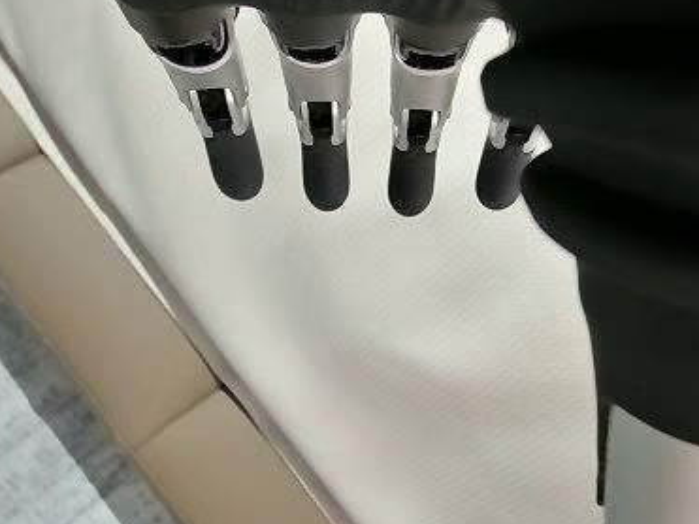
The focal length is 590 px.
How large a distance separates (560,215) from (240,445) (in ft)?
1.179

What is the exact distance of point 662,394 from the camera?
0.070 meters

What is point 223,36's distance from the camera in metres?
0.119

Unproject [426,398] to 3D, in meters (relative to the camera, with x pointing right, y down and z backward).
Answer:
(0.040, 0.072, -0.301)

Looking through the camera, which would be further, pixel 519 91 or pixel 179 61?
pixel 179 61

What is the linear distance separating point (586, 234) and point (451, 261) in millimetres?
220

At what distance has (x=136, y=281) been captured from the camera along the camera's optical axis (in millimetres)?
422

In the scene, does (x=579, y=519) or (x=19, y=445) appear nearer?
(x=579, y=519)

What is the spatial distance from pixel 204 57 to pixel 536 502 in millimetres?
249

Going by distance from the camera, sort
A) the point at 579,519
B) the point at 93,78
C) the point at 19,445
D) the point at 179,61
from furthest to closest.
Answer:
the point at 19,445, the point at 93,78, the point at 579,519, the point at 179,61

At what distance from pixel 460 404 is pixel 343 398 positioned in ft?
0.233

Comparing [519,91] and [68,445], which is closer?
[519,91]

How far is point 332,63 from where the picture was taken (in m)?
0.138

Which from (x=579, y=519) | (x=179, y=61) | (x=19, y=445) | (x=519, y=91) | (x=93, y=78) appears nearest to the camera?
(x=519, y=91)

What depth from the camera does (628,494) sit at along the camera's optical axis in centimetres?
8.5

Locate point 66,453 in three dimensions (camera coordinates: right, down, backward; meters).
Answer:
(-0.283, 0.192, -0.579)

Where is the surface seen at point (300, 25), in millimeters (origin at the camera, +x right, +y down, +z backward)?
(-10, -47, -123)

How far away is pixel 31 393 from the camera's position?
59.5cm

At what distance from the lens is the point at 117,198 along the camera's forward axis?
0.393m

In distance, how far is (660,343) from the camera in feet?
0.219

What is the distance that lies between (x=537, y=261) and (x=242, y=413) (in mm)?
232

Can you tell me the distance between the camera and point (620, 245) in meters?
0.064
